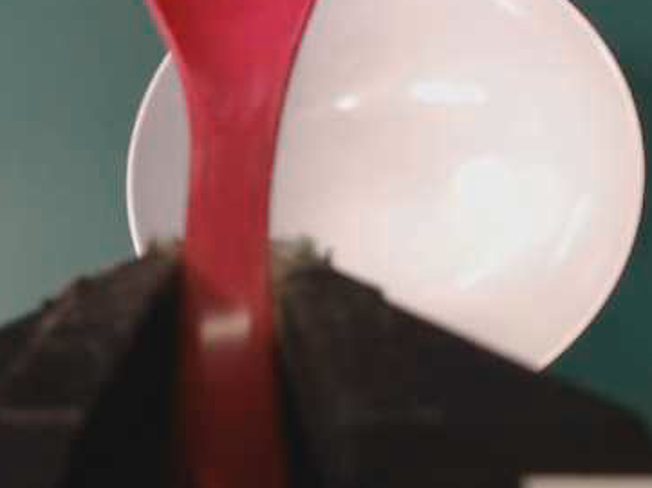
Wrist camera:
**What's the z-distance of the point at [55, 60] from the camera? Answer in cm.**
About 44.8 cm.

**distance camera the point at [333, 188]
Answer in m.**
About 0.408 m.

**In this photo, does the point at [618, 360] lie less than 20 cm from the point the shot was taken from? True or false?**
False.

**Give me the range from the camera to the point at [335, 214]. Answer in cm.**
About 40.6 cm.

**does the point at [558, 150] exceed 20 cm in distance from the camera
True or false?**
True.

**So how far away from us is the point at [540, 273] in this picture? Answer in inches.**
About 14.4 in.

